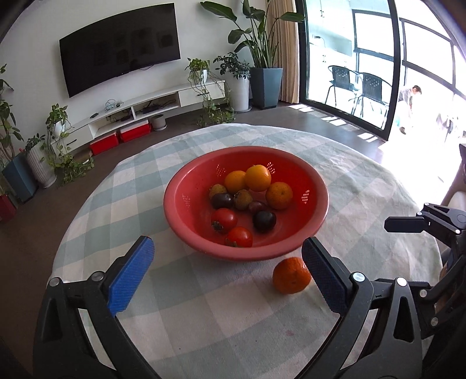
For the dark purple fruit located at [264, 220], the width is 1.1 inches.
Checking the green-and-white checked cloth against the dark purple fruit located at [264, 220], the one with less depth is the green-and-white checked cloth.
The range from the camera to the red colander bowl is 9.3 inches.
